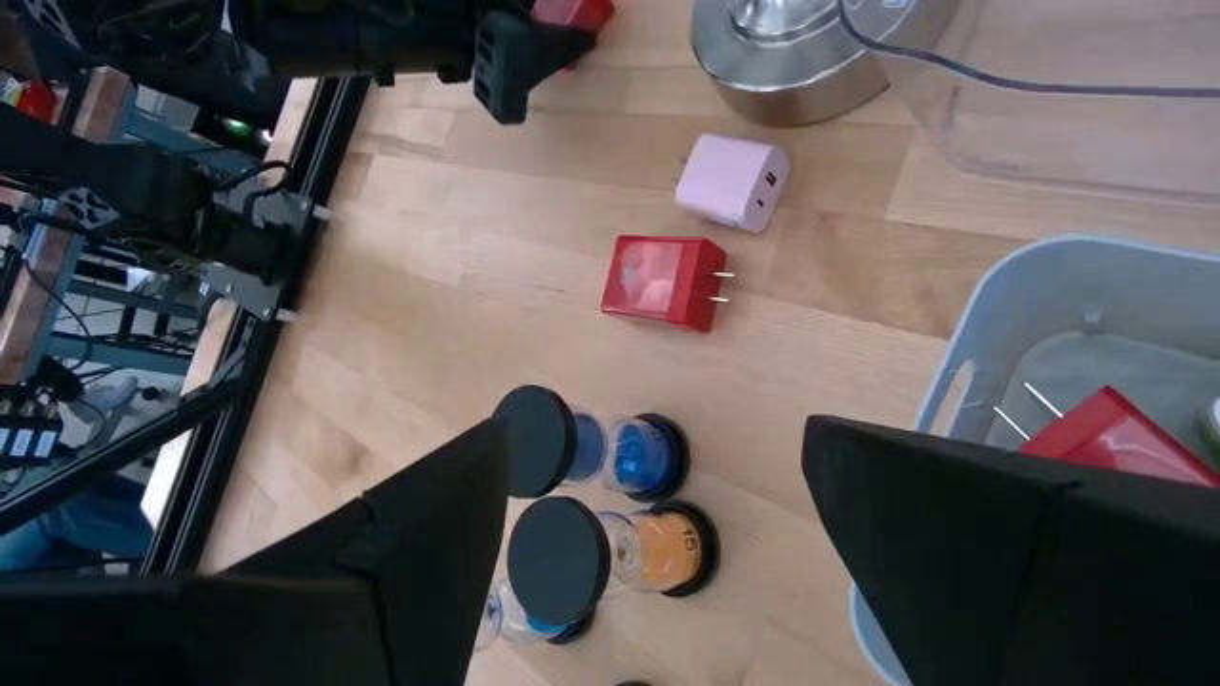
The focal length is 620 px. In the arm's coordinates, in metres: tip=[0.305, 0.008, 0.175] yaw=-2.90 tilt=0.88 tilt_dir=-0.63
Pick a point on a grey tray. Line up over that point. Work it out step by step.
Grey tray: pixel (992, 389)
Spot straight below the gripper: (918, 485)
Gap right in the image ≈ 0.033 m
Gap up in the image ≈ 0.034 m
Image right, in the arm's axes = (cos(yaw), sin(yaw)) = (cos(-2.90), sin(-2.90)) = (-0.971, -0.239)
Image up, in the arm's axes = (-sin(yaw), cos(yaw)) = (0.239, -0.971)
Move = gap right × image right + gap up × image up = 0.033 × (-0.971, -0.239) + 0.034 × (0.239, -0.971) = (-0.024, -0.041) m
Target = tip + move = (0.305, 0.008) + (-0.024, -0.041) = (0.281, -0.033) m
Distance to move = √((-0.024)² + (-0.041)²) = 0.048 m
Already lined up (within 0.02 m)? 0.048 ≥ 0.02, so no
